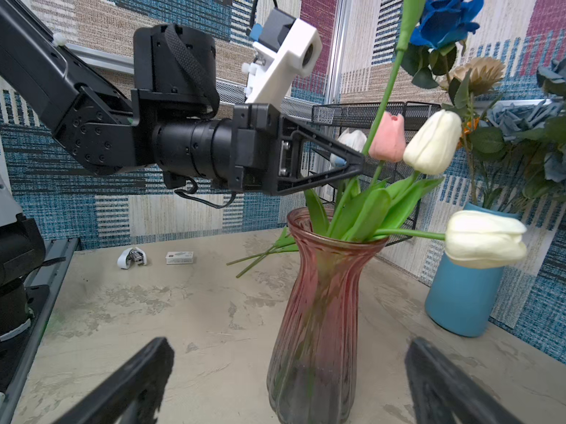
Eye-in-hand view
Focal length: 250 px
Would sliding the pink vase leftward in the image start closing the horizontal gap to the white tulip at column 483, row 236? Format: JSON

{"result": "no"}

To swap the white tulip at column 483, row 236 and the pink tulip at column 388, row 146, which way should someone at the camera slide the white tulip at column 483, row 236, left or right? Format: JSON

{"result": "left"}

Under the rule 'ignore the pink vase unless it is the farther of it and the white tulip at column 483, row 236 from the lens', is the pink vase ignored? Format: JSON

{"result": "no"}

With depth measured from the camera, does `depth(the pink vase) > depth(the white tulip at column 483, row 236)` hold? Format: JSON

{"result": "yes"}

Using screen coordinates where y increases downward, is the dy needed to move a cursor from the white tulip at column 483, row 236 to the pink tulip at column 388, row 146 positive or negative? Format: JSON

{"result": "negative"}

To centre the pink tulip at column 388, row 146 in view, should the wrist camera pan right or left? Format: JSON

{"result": "right"}

